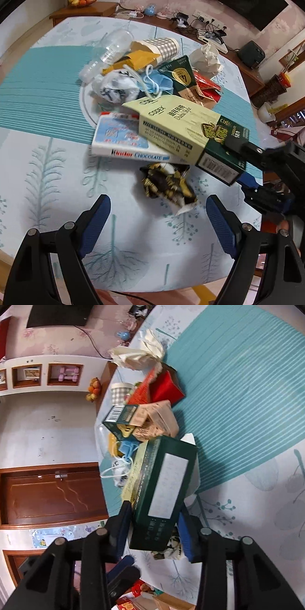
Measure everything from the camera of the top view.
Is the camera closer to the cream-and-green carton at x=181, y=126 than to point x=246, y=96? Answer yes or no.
yes
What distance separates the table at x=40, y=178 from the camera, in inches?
Roughly 6.0 inches.
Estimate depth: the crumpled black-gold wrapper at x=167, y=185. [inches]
It's about 6.2 inches away.
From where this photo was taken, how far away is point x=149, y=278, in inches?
Somewhere near 6.0 inches.
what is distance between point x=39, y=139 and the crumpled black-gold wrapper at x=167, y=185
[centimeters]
It comes to 19.5 centimeters.
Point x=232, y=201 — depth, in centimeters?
22.6 centimeters.
